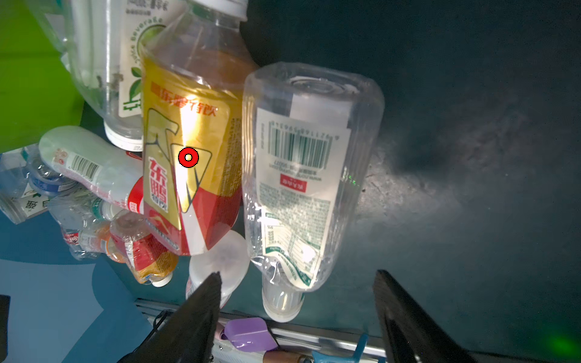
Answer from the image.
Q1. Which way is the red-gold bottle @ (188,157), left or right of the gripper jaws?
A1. left

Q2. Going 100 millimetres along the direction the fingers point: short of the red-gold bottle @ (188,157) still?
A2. no

